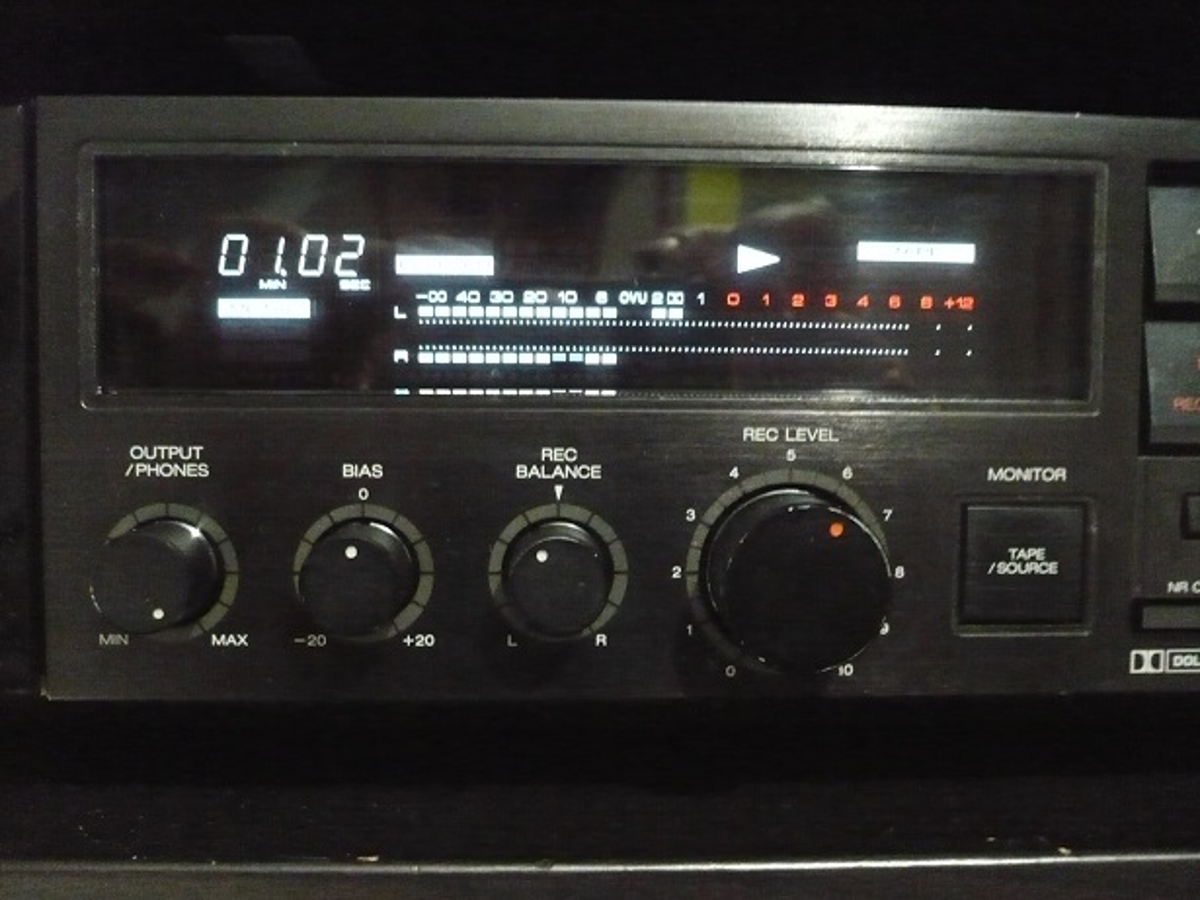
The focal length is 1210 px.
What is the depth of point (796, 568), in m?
0.19
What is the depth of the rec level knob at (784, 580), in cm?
20.1
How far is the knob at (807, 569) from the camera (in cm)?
20.1
